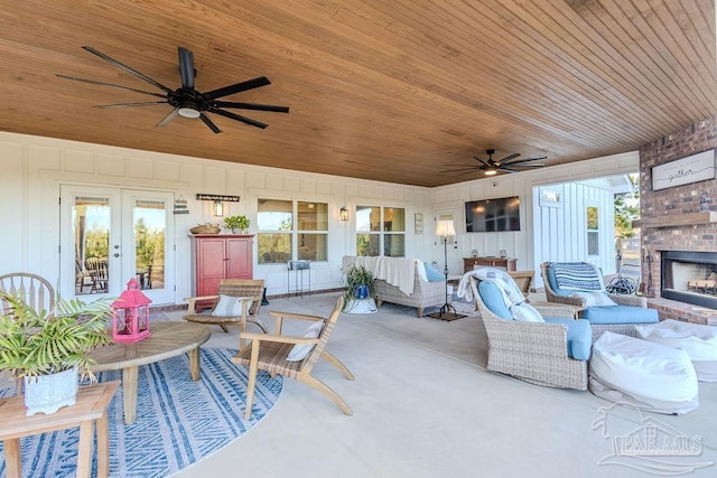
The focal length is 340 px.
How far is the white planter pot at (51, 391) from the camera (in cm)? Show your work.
Edge pixels: (23, 389), (78, 389)
Real size ≈ 24.1 cm
Size in the image = 78 - 23 = 55 px
Distance = focal length * real size / size in the image = 340 * 24.1 / 55 = 149.0 cm
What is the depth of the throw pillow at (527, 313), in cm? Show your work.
Edge pixels: (510, 307), (544, 322)
Real size ≈ 34.8 cm
Size in the image = sqrt((544 - 510)^2 + (322 - 307)^2) = 37 px
Distance = focal length * real size / size in the image = 340 * 34.8 / 37 = 319.8 cm
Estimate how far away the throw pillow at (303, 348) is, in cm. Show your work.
Edge pixels: (323, 319), (292, 362)
Real size ≈ 39.3 cm
Size in the image = sqrt((323 - 292)^2 + (362 - 319)^2) = 53 px
Distance = focal length * real size / size in the image = 340 * 39.3 / 53 = 252.1 cm
